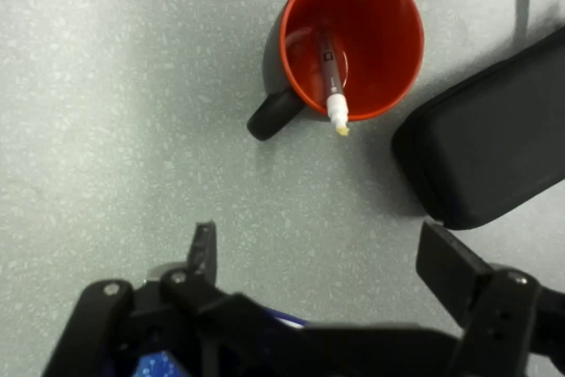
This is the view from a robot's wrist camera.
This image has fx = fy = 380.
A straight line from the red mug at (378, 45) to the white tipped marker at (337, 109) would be 8.4 cm long.
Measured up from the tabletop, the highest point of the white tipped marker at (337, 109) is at 10.9 cm.
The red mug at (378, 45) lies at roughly 26.0 cm from the camera.
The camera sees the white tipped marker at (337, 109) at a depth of 21.0 cm.
